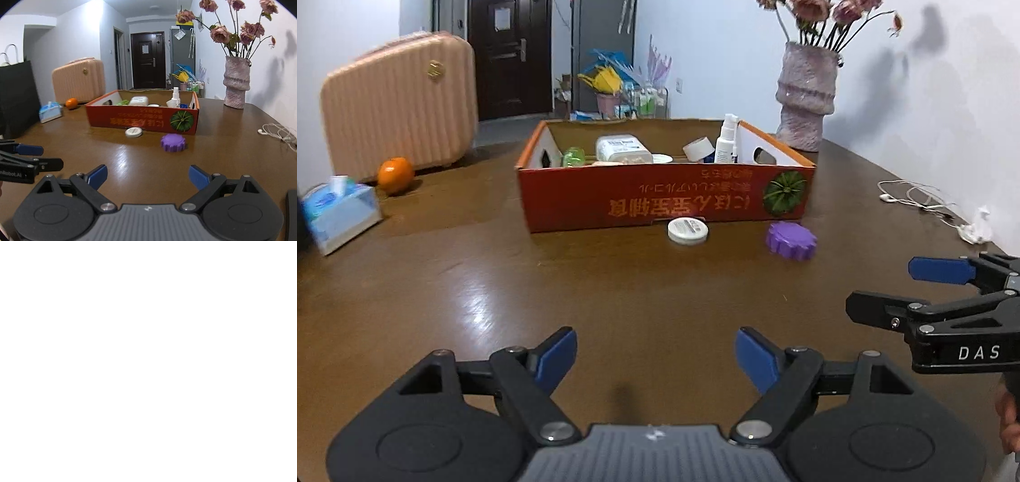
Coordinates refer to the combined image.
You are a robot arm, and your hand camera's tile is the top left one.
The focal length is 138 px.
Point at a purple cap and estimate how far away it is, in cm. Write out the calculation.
Position in the image: (173, 143)
Edges: (160, 142), (185, 142)
Apparent size = 185 - 160 = 25 px
Actual size ≈ 5.2 cm
Distance = focal length * actual size / apparent size = 138 * 5.2 / 25 = 28.7 cm
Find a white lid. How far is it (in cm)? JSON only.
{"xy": [133, 132], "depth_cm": 34.1}
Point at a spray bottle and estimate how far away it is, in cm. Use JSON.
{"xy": [175, 100], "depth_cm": 41.0}
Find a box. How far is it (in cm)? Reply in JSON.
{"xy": [145, 118], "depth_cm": 34.3}
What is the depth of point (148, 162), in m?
0.253
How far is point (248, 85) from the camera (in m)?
0.459
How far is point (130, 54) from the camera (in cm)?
418.7
